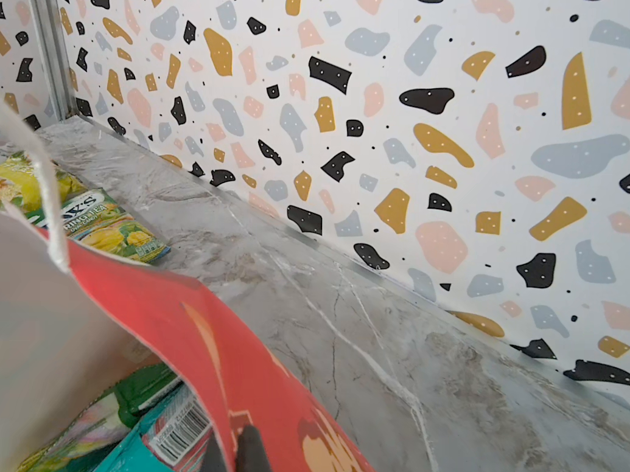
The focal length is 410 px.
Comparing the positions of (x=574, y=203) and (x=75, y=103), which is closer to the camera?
(x=574, y=203)

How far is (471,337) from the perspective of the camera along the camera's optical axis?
1.636ft

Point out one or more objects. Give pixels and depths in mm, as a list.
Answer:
- green packet (101,423): 236 mm

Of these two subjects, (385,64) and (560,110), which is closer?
(560,110)

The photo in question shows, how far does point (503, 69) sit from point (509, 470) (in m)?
0.321

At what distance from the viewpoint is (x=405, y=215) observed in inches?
20.05

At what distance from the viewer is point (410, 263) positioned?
537 mm

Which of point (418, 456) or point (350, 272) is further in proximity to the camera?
point (350, 272)

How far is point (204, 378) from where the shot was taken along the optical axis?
0.092 meters

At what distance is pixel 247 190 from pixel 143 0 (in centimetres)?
29.2

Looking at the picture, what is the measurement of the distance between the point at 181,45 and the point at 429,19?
0.324 m

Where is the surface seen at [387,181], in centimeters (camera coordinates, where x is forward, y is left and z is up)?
(49.9, -7.9, 6.0)

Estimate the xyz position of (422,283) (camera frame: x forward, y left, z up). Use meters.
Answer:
(0.545, -0.125, -0.053)

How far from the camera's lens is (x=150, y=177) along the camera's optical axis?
0.590 meters

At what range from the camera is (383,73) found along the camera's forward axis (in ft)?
1.444

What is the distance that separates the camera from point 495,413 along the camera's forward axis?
43.1 cm

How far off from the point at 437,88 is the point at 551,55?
0.293 feet

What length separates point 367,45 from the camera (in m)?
0.433
